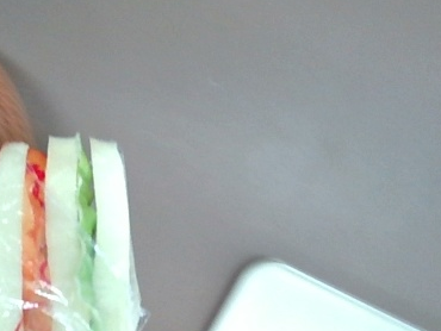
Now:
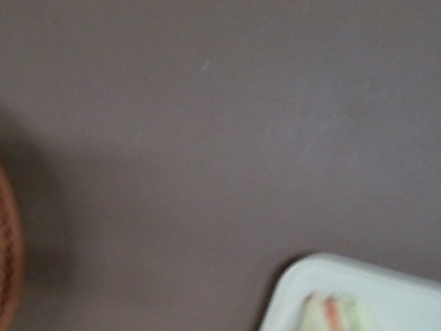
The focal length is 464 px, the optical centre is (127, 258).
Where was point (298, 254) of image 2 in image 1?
[259, 255]
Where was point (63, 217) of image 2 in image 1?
hidden
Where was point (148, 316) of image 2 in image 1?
hidden
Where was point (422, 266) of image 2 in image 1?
[357, 284]
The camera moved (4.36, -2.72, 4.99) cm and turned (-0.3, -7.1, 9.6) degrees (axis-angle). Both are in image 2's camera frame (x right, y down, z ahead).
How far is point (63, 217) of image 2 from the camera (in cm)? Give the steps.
Match in image 1: hidden, so can't triangulate
Estimated depth ≈ 40.5 cm
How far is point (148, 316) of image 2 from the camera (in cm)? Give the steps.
Match in image 1: hidden, so can't triangulate
Estimated depth ≈ 42.4 cm
